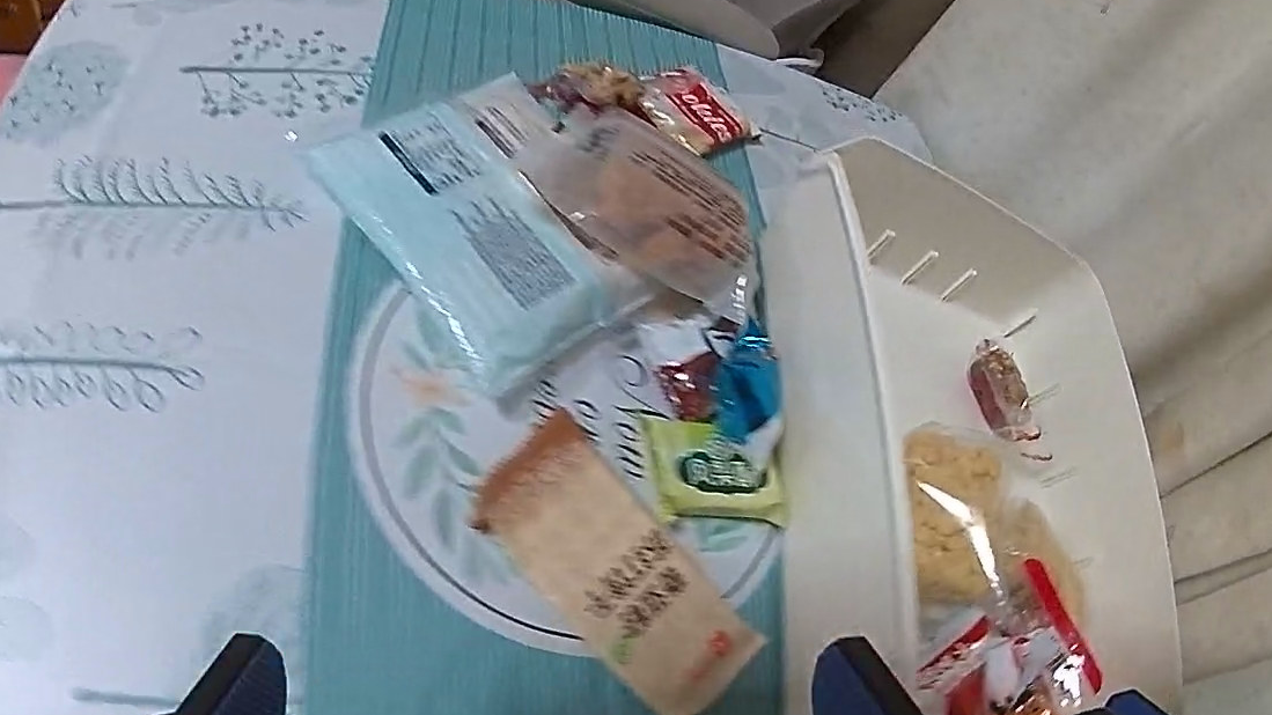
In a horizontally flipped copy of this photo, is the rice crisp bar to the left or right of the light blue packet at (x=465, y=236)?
left
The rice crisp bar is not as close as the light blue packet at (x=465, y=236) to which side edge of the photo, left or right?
left
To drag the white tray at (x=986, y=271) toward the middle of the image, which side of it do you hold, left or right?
left
